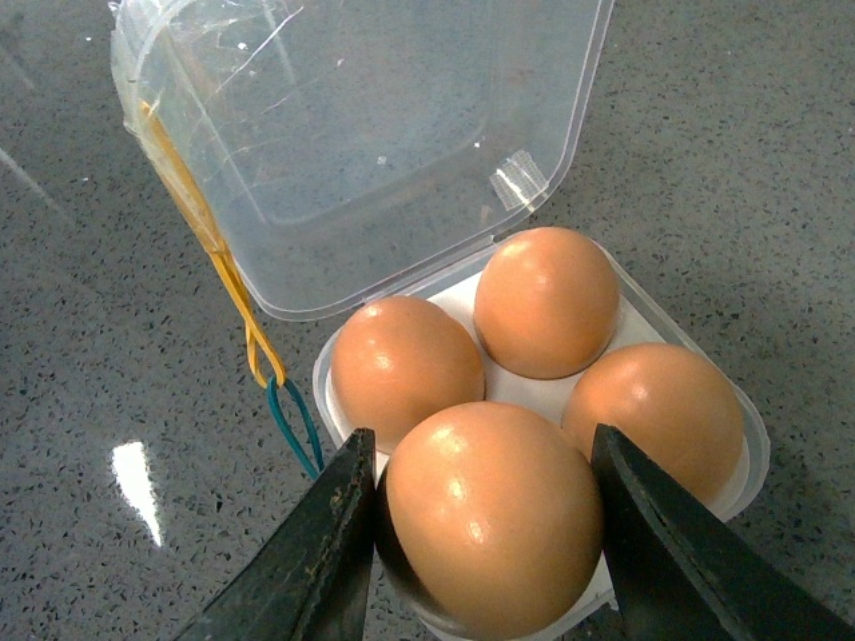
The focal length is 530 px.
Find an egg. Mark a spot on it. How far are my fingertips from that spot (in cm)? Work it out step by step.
Where the fingertips would meet: pixel (470, 446), depth ≈ 10.0 cm
Egg: pixel (490, 537), depth ≈ 7.7 cm
Ahead = object depth - fingertip depth = 7.7 - 10.0 = -2.3 cm
Right of the fingertips ≈ 0.1 cm
Down from the fingertips ≈ 0.8 cm
Distance = √(ahead² + right² + down²) = √((-2.3)² + 0.1² + 0.8²) = 2.4 cm
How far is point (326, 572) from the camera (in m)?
0.070
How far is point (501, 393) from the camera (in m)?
0.155
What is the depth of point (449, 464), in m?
0.083
